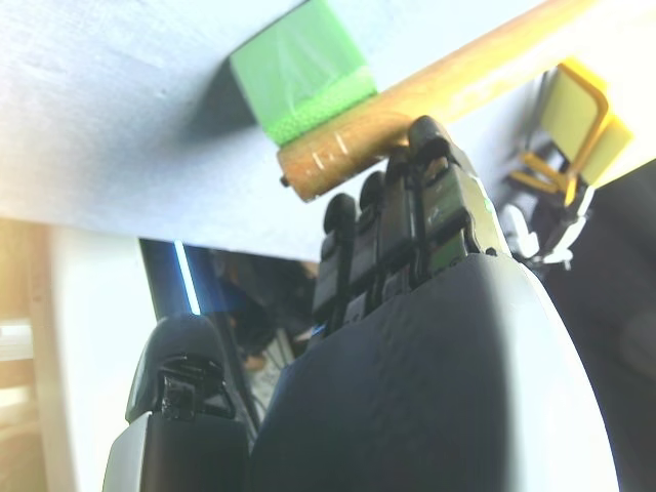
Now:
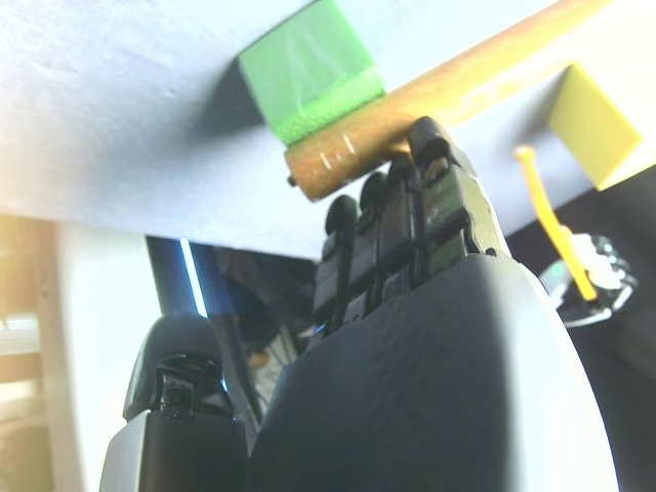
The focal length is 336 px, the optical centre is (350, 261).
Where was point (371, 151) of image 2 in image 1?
[364, 150]
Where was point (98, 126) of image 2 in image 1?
[89, 127]
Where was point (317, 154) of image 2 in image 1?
[309, 154]
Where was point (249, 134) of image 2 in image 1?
[242, 135]
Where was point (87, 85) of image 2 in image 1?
[77, 86]
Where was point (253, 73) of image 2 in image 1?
[245, 73]
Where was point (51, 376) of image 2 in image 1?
[44, 382]
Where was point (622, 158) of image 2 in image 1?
[615, 157]
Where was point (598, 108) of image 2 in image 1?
[590, 107]
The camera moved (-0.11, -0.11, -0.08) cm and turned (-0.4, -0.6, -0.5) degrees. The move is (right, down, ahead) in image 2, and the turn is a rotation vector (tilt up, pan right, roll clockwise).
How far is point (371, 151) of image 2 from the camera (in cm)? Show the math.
Same point in image 1: (364, 150)
Lens distortion: small
Corrected for the turn = (364, 150) rotated by (0.4, 0.6, 0.5) degrees = (369, 147)
Parallax in y = 147 − 151 = -4 px, too small to triangulate
Estimated depth ≈ 14.8 cm
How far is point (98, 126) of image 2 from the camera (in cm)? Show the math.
Same point in image 1: (89, 127)
Lens distortion: small
Corrected for the turn = (89, 127) rotated by (0.4, 0.6, 0.5) degrees = (95, 123)
Parallax in x = 95 − 98 = -3 px, too small to triangulate
Estimated depth ≈ 17.5 cm
